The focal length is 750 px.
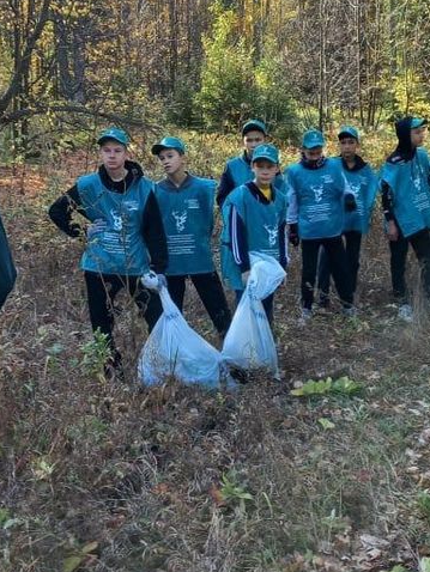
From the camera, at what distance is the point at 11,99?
38.4 feet

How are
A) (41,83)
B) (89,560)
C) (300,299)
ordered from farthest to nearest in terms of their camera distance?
(41,83) > (300,299) > (89,560)

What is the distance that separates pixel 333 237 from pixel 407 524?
4.03m

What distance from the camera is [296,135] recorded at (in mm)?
16407

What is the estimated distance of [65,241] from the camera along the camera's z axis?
8.52 meters

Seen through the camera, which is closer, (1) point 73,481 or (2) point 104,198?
(1) point 73,481

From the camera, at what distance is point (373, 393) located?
5996mm

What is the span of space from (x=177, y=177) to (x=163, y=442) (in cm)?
228

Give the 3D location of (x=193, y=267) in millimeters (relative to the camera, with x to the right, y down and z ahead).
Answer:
(-177, -166, 6288)

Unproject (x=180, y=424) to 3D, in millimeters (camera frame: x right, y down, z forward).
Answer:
(-226, 899, 5095)

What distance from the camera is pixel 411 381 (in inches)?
245

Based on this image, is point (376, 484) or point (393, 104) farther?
point (393, 104)

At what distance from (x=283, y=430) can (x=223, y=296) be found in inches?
60.3

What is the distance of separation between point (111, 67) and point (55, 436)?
10201mm

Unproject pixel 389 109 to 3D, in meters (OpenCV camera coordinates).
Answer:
(4.18, -4.23, 17.53)

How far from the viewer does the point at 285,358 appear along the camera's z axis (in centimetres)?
662

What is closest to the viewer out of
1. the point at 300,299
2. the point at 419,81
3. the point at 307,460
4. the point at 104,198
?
the point at 307,460

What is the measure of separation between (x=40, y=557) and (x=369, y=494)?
1.79 m

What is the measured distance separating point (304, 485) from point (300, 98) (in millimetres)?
14110

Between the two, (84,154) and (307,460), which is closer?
(307,460)

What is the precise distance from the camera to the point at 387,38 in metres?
16.4

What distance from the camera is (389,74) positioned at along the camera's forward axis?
56.0 ft

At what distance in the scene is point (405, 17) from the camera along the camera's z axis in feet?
52.9
